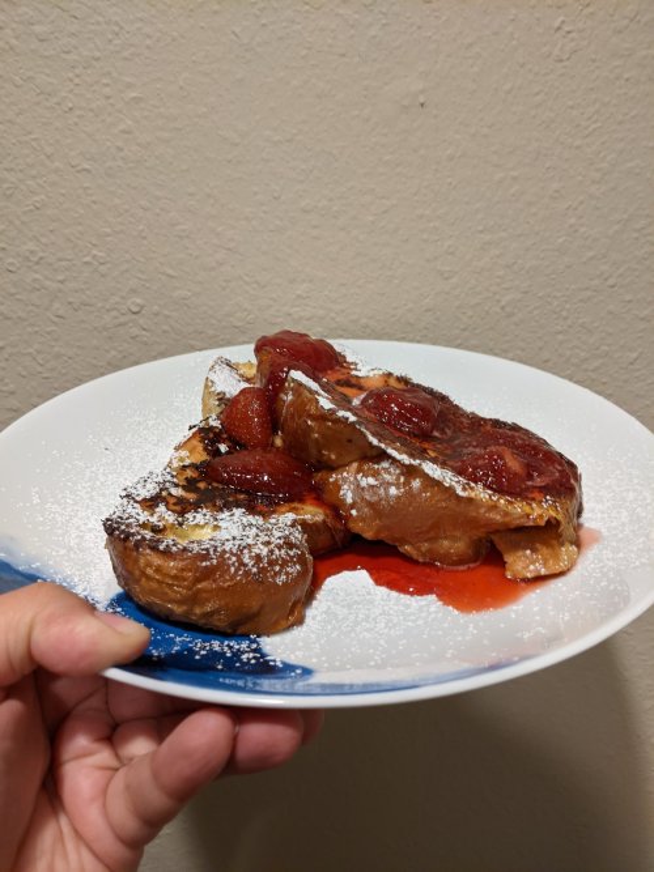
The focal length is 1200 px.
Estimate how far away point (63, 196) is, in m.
0.493
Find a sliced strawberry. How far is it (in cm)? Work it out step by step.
Location: (249, 419)
Opposite edges: (245, 387), (253, 447)
Size in pixels = √((253 - 245)² + (447 - 387)²) = 61 px
Actual size ≈ 2.2 cm
Distance = focal length · actual size / size in pixels = 1200 · 2.2 / 61 = 43.3 cm
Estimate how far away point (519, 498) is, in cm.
40.3
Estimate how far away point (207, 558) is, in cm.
36.8
